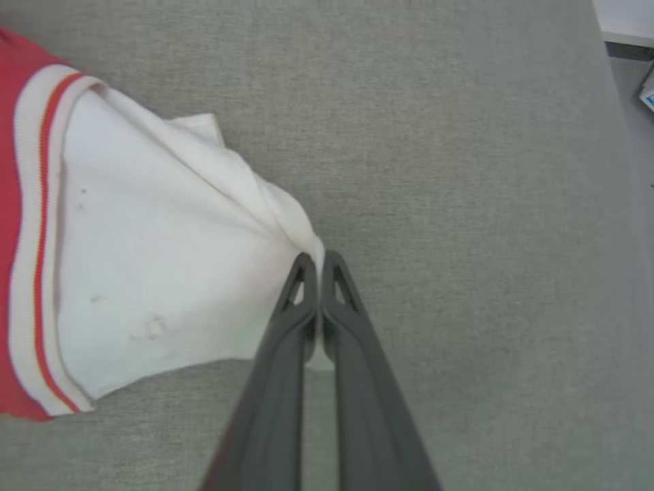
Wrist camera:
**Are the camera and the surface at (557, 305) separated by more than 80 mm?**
Yes.

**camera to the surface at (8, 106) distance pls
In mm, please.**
Approximately 127 mm.

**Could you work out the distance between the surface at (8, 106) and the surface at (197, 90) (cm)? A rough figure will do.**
Approximately 8 cm.

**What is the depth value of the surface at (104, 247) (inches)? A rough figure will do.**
Approximately 5 in.

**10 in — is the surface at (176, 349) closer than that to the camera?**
Yes.

